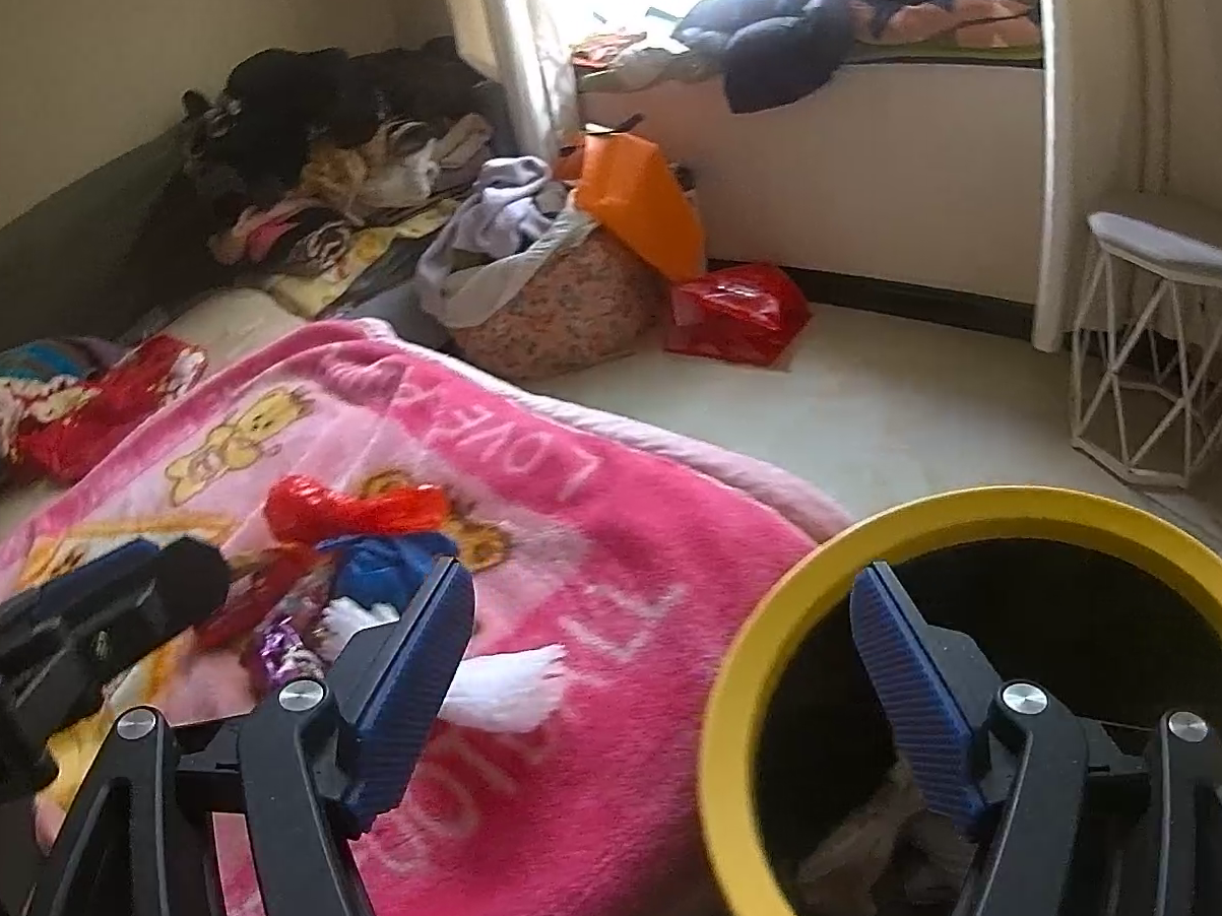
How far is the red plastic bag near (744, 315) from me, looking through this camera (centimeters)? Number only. 148
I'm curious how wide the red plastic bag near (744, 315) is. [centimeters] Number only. 36
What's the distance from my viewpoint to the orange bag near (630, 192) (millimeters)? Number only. 1468
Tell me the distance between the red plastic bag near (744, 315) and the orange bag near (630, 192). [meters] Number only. 0.41
